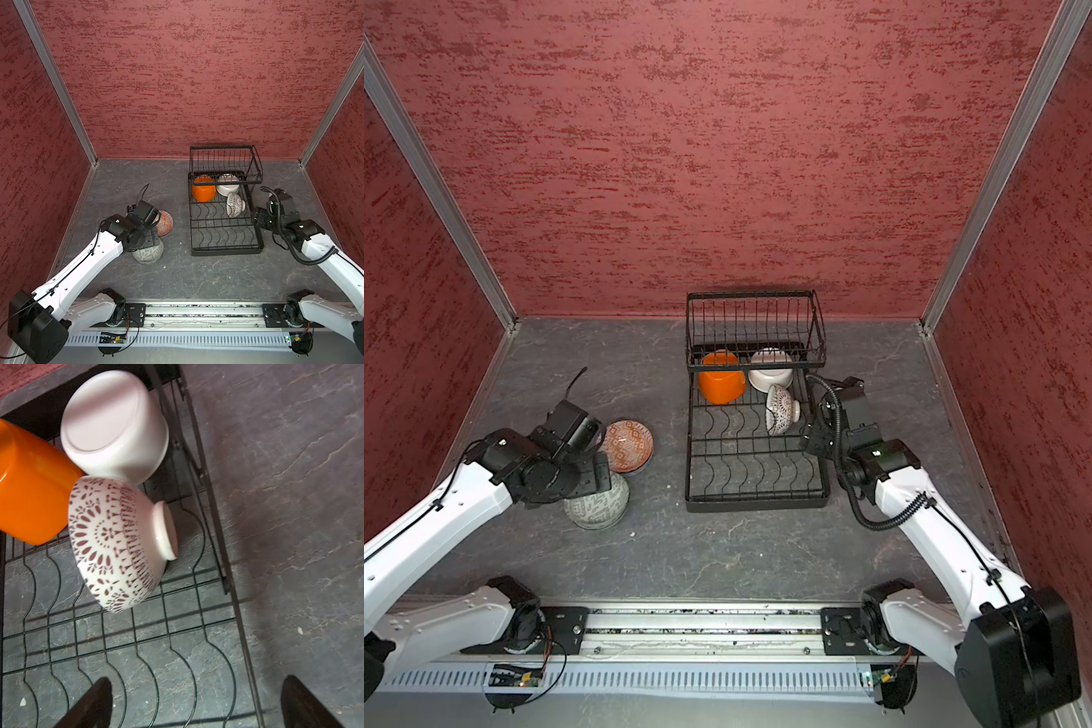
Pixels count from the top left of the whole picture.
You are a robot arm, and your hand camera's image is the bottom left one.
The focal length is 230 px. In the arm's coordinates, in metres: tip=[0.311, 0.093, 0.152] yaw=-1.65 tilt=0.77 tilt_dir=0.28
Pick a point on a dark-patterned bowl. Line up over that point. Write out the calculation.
Dark-patterned bowl: pixel (117, 543)
Where the gripper would land: (238, 650)
Offset right in the picture ~ -0.064 m
Offset up in the picture ~ 0.075 m
Picture right, in the arm's axes = (cos(yaw), sin(yaw)) = (cos(-1.65), sin(-1.65)) = (-0.079, -0.997)
Picture up, in the arm's axes = (-sin(yaw), cos(yaw)) = (0.997, -0.079)
Move = offset right * picture right + offset up * picture up = -0.064 * (-0.079, -0.997) + 0.075 * (0.997, -0.079) = (0.080, 0.058) m
Target = tip + move = (0.311, 0.093) + (0.080, 0.058) = (0.391, 0.151) m
Distance to move = sqrt(0.080**2 + 0.058**2) = 0.099 m
Already lined up (within 0.02 m)? 0.099 >= 0.02, so no
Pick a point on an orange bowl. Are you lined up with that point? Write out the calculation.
Orange bowl: pixel (9, 481)
Where the gripper would land: (238, 650)
Offset right in the picture ~ -0.189 m
Offset up in the picture ~ 0.144 m
Picture right, in the arm's axes = (cos(yaw), sin(yaw)) = (cos(-1.65), sin(-1.65)) = (-0.079, -0.997)
Picture up, in the arm's axes = (-sin(yaw), cos(yaw)) = (0.997, -0.079)
Move = offset right * picture right + offset up * picture up = -0.189 * (-0.079, -0.997) + 0.144 * (0.997, -0.079) = (0.158, 0.177) m
Target = tip + move = (0.311, 0.093) + (0.158, 0.177) = (0.469, 0.270) m
Distance to move = sqrt(0.158**2 + 0.177**2) = 0.237 m
Lined up (within 0.02 m)? 0.237 >= 0.02, so no
